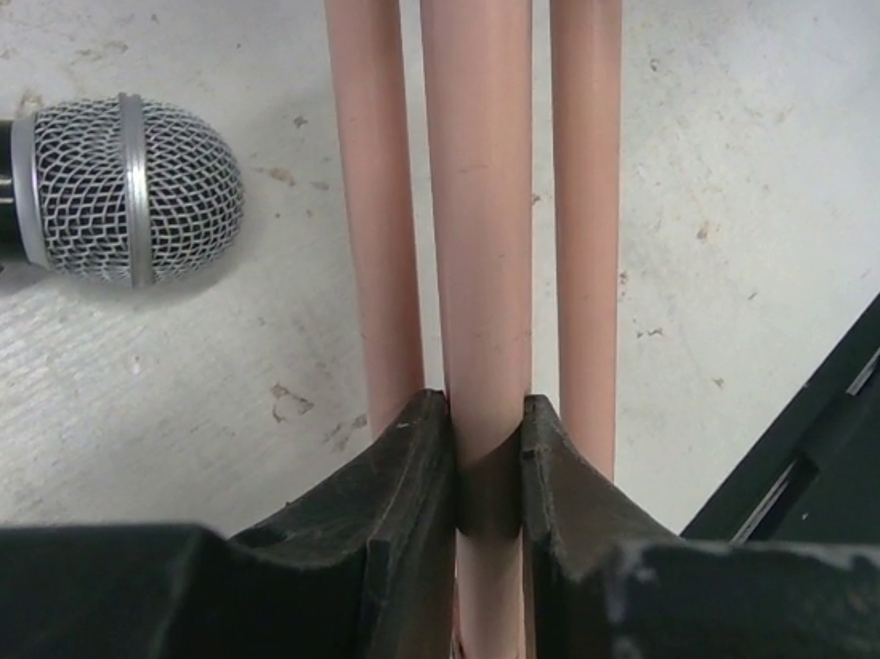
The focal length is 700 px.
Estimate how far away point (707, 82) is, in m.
0.341
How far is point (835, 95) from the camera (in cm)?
39.4
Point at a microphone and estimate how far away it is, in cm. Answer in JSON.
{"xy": [87, 188], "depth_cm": 16.0}
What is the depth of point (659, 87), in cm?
32.3
